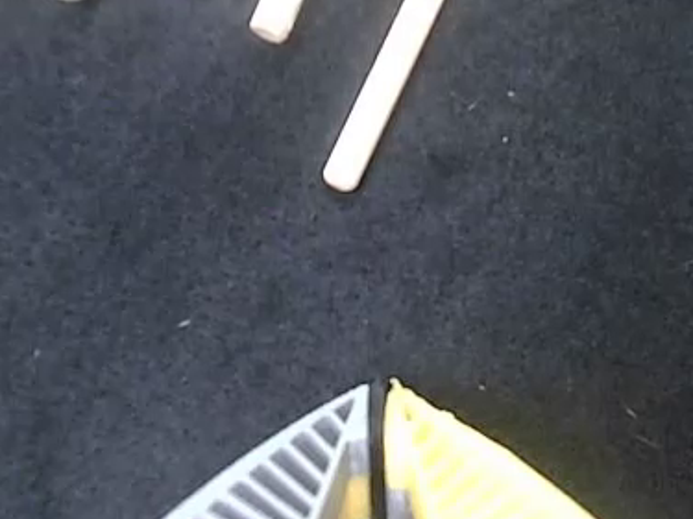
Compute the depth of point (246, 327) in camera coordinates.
approx. 15.3 centimetres
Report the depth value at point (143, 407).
approx. 15.2 centimetres
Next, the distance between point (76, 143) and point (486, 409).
approx. 8.8 centimetres
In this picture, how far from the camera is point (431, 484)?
approx. 11.0 centimetres
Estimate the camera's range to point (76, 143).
approx. 15.5 centimetres
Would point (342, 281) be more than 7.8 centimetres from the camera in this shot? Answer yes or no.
yes
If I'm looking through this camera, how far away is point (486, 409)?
approx. 15.2 centimetres
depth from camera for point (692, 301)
approx. 15.5 centimetres
